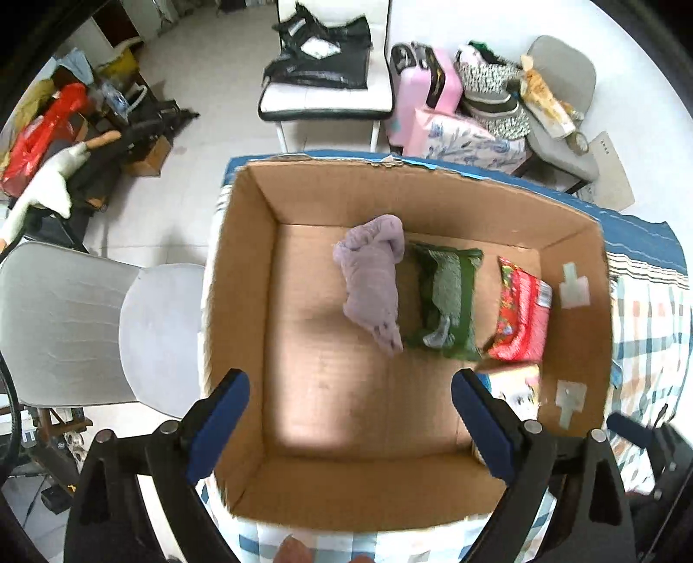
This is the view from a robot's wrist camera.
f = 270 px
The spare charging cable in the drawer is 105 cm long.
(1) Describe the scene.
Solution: An open cardboard box holding a rolled cloth and several packets sits on a fabric-covered surface, with dark gripper fingers reaching in from the bottom. Around it are chairs, some with bags and other items piled on them, on a pale tiled floor.
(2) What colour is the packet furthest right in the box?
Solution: Mostly red
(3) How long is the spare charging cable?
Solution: The spare charging cable is 105 cm long.
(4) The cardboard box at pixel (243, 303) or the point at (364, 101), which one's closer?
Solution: The cardboard box at pixel (243, 303).
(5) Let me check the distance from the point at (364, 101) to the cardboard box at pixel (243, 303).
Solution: 78.5 cm.
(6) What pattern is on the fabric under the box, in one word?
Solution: Checked
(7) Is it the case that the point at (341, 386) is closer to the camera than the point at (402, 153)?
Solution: Yes.
